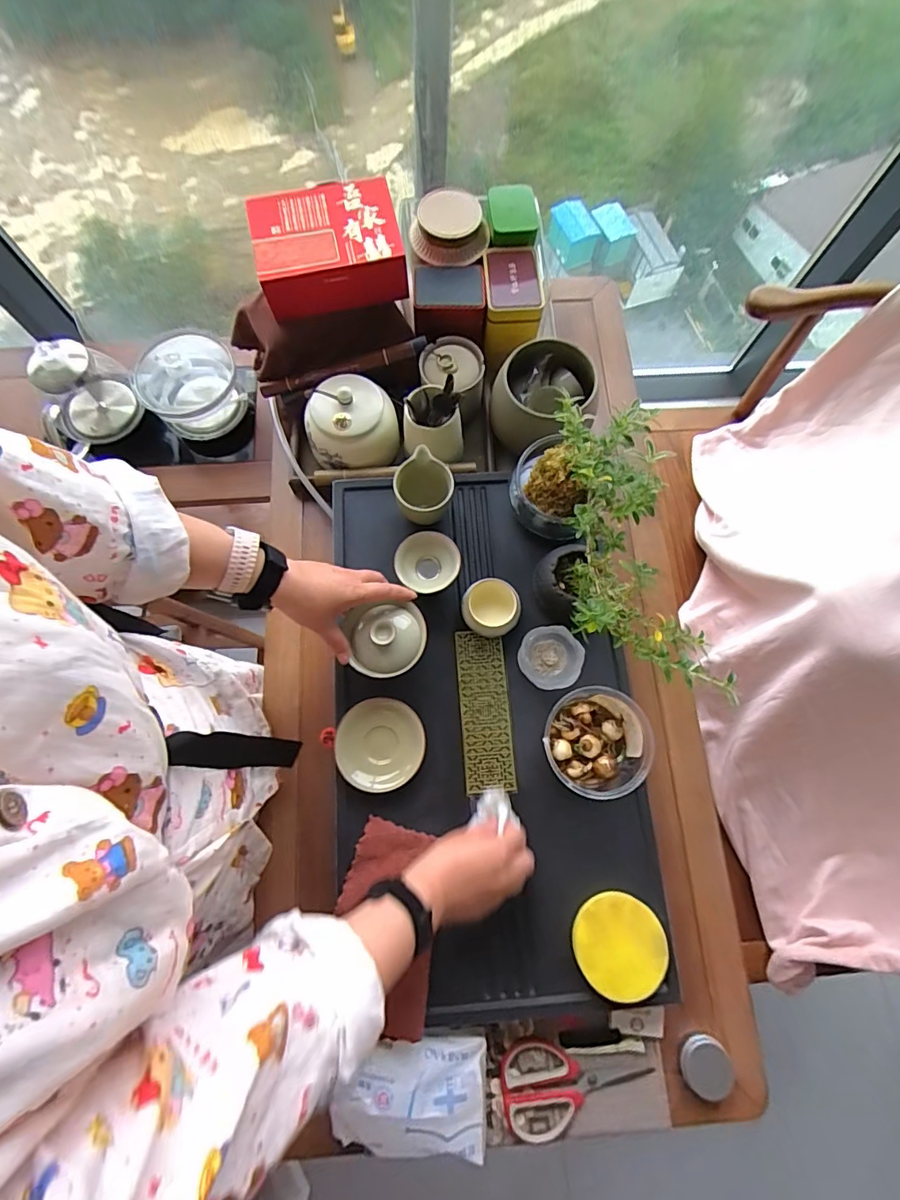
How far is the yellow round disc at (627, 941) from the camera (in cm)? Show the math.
Endpoints: (620, 891), (620, 1006)
Real span ~ 12.5 cm
Span in pixels = 1006 - 891 = 115 px
Focal length ~ 510 px
Depth = focal length * real span / span in pixels = 510 * 12.5 / 115 = 55.4 cm
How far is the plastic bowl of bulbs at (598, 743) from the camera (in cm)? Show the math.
Endpoints: (598, 686), (598, 801)
Real span ~ 13.0 cm
Span in pixels = 801 - 686 = 115 px
Depth = focal length * real span / span in pixels = 510 * 13.0 / 115 = 57.7 cm
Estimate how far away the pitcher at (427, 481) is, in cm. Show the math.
Endpoints: (448, 466), (404, 516)
Real span ~ 8.7 cm
Span in pixels = sqrt((448 - 404)**2 + (516 - 466)**2) = 67 px
Depth = focal length * real span / span in pixels = 510 * 8.7 / 67 = 66.2 cm
